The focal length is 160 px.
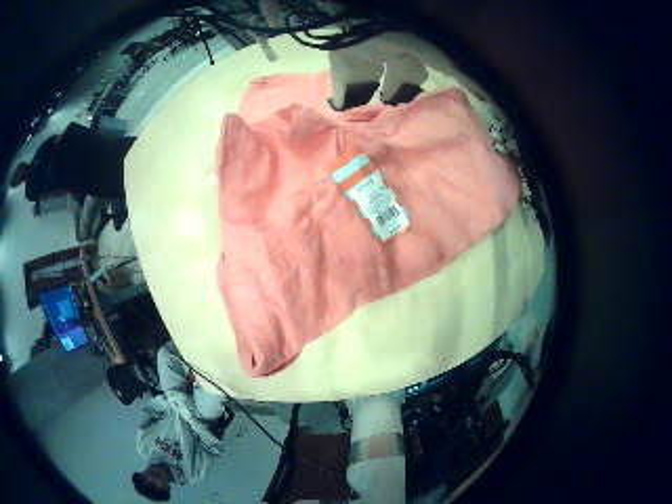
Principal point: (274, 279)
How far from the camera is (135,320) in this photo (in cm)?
143.1

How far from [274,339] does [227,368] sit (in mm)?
242

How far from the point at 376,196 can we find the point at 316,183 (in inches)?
2.41

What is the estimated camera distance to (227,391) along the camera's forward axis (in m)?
0.337

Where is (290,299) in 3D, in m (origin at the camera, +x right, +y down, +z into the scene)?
(0.014, 0.017, 0.135)

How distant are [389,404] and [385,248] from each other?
0.286 m

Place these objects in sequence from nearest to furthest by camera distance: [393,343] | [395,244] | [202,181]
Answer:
[395,244] < [393,343] < [202,181]

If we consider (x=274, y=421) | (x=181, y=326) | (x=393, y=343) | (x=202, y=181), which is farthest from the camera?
(x=274, y=421)

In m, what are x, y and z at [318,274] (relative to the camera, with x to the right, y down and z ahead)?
(0.043, -0.005, 0.153)

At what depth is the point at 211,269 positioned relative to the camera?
0.248m

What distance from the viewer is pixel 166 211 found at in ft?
0.826

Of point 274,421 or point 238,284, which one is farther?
point 274,421

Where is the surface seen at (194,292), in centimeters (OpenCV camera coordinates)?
(-15.2, 2.6, 27.6)

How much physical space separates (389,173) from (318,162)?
0.246 feet

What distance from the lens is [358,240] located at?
14.2cm

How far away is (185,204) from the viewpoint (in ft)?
0.764

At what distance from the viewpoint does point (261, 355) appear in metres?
0.131

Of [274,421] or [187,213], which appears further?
[274,421]

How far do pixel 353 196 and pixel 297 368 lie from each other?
26.0 cm

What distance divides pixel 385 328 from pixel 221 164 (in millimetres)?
276

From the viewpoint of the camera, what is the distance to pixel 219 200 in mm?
144

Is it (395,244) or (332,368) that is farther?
(332,368)

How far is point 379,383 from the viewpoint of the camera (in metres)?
0.201
